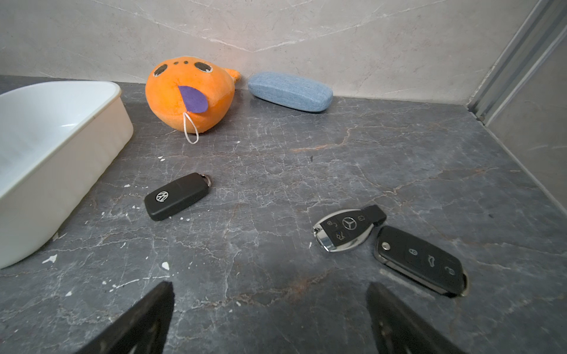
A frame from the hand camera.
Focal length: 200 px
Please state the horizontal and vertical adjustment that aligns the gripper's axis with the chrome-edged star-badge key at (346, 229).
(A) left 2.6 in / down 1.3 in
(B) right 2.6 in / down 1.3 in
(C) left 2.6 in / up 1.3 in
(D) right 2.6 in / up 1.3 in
(B)
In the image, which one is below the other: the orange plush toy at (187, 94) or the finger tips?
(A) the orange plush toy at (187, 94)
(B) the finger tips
(B)
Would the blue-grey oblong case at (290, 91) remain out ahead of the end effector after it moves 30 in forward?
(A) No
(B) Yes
(A)
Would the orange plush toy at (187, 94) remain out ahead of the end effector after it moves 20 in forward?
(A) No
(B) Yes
(A)
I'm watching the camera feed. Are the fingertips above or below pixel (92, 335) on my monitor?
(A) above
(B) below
(A)
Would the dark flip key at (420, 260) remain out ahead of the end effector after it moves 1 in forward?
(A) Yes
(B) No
(A)
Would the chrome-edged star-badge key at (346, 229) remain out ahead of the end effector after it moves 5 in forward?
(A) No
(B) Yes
(A)
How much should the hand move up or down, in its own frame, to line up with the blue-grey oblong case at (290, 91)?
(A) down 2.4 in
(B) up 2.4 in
(B)
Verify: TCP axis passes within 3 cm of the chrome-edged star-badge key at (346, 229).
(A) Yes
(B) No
(B)
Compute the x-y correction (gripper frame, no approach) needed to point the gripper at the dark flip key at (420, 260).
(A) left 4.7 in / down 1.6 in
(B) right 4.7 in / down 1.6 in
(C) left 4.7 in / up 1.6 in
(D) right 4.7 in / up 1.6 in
(B)
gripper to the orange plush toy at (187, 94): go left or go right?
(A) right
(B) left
(B)
